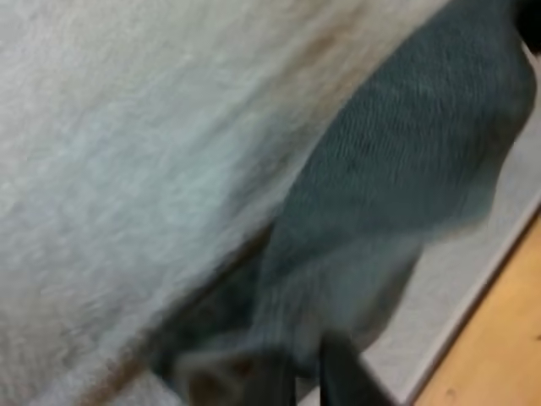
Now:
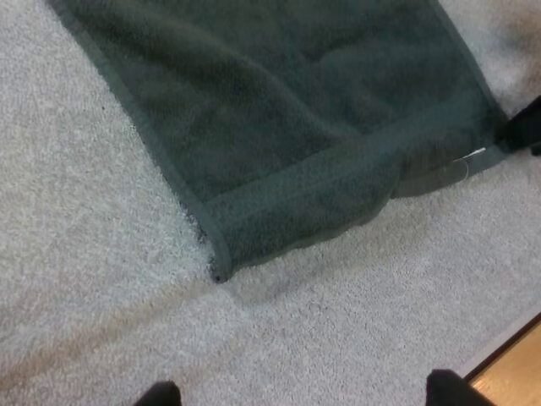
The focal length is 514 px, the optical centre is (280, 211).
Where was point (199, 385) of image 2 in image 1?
out of view
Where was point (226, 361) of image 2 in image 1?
out of view
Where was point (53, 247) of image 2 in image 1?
out of view
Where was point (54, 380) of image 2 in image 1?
out of view
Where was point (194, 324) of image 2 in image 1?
out of view
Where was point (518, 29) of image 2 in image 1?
out of view
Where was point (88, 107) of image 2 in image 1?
out of view
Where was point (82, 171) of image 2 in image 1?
out of view
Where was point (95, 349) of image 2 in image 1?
out of view
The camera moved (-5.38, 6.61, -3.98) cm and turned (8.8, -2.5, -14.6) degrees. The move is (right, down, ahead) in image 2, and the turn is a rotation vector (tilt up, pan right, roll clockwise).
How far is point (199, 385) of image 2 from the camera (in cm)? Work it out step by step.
Match in image 1: out of view, so can't triangulate
Depth by eye ≈ 29.2 cm
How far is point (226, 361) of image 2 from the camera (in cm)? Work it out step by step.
Match in image 1: out of view, so can't triangulate
Depth by eye ≈ 30.0 cm
